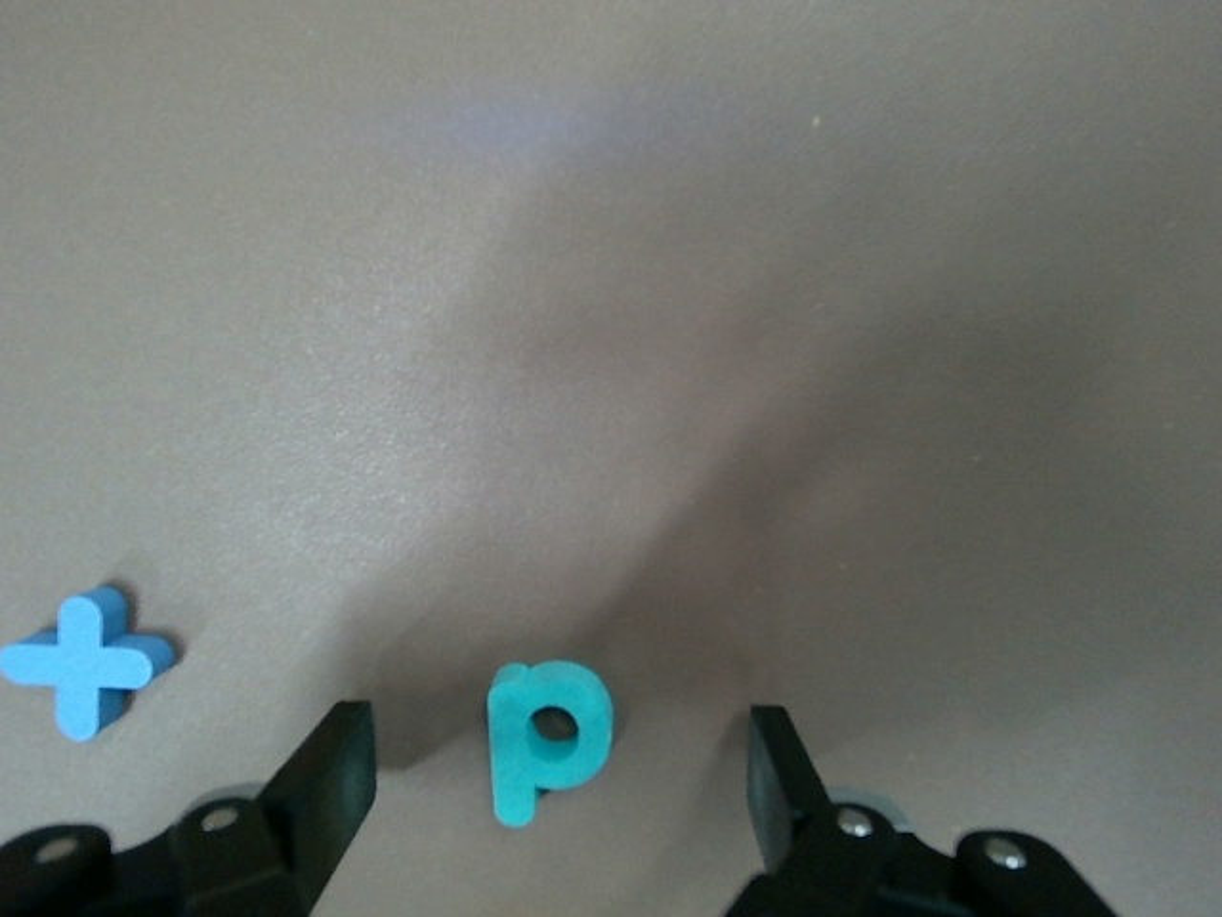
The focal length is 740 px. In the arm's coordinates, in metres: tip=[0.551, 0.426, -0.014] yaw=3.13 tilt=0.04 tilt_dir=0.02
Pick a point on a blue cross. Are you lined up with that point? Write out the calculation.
Blue cross: at (86, 660)
Where the gripper would land: (567, 730)
Gap right in the image: about -0.094 m
Gap up in the image: about 0.023 m
Image right, in the arm's axes = (cos(yaw), sin(yaw)) = (cos(3.13), sin(3.13)) = (-1.000, 0.012)
Image up, in the arm's axes = (-sin(yaw), cos(yaw)) = (-0.012, -1.000)
Move = gap right * image right + gap up * image up = -0.094 * (-1.000, 0.012) + 0.023 * (-0.012, -1.000) = (0.094, -0.024) m
New position = tip + move = (0.551, 0.426) + (0.094, -0.024) = (0.645, 0.402) m
Distance to move = sqrt(0.094^2 + (-0.024)^2) = 0.097 m
Lined up (within 0.02 m)? 0.097 >= 0.02, so no
